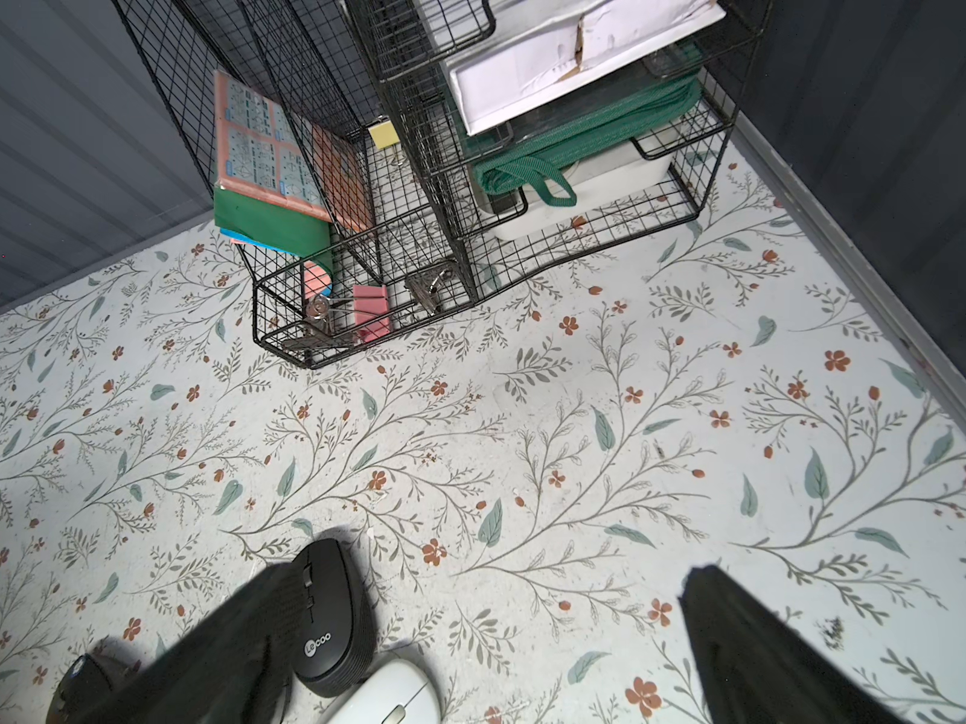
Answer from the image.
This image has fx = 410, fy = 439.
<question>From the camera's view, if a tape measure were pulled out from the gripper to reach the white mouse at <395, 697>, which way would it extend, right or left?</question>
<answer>left</answer>
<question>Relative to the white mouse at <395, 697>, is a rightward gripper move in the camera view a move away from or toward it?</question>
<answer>away from</answer>
